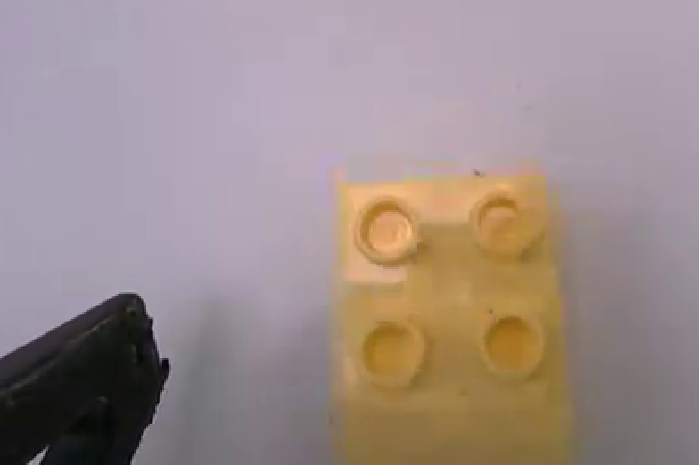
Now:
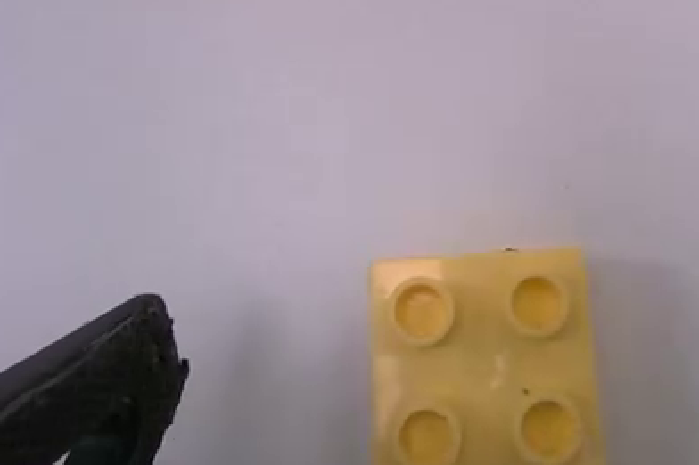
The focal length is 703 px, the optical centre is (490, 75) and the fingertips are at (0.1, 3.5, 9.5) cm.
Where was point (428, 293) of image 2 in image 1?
[394, 212]
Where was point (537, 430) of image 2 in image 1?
[501, 346]
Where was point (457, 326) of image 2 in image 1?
[422, 244]
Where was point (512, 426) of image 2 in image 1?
[476, 342]
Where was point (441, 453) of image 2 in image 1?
[405, 366]
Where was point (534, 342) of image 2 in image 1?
[498, 261]
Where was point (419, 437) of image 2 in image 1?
[383, 351]
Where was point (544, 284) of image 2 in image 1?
[509, 204]
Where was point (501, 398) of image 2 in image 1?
[466, 315]
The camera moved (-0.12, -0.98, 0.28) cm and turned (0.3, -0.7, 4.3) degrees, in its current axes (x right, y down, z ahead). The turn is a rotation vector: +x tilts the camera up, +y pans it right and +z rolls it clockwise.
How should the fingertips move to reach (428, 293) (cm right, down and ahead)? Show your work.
Same point in image 1: (394, 212)
Lens distortion: small
Without the rotation = (394, 212) rotated by (-0.3, 0.7, -4.3) degrees = (413, 222)
Disparity in y = 222 - 293 = -71 px
Pixels from centre = 222 - 75 = 147 px
Depth = (focal length · move down - pixels from centre · move ahead) / disparity = (703 · (-0.98) - 147 · 0.28) / (-71) = (-688.94 - 41.16) / (-71) = -730.1 / (-71) = 10.3 cm
Right of the camera = (x - centre x) · depth / focal length = (428 - 490) · 10.3 / 703 = -0.9 cm
Down from the camera = (y - centre y) · depth / focal length = (293 - 75) · 10.3 / 703 = 3.2 cm
From the fingertips = (right, down, depth) - fingertips = (-0.9, 3.2, 10.3) - (0.1, 3.5, 9.5) = (-1.0, -0.3, 0.8) cm
Would closing now pinch that exact spot? maybe
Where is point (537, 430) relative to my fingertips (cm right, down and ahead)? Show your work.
Same point in image 1: (501, 346)
Lens distortion: small
Without the rotation = (501, 346) rotated by (-0.3, 0.7, -4.3) degrees = (530, 348)
Disparity in y = 348 - 430 = -82 px
Pixels from centre = 348 - 75 = 273 px
Depth = (focal length · move down - pixels from centre · move ahead) / disparity = (703 · (-0.98) - 273 · 0.28) / (-82) = (-688.94 - 76.44) / (-82) = -765.38 / (-82) = 9.3 cm
Right of the camera = (x - centre x) · depth / focal length = (537 - 490) · 9.3 / 703 = 0.6 cm
Down from the camera = (y - centre y) · depth / focal length = (430 - 75) · 9.3 / 703 = 4.7 cm
From the fingertips = (right, down, depth) - fingertips = (0.6, 4.7, 9.3) - (0.1, 3.5, 9.5) = (0.5, 1.2, -0.2) cm
Would closing now pinch that exact spot? maybe
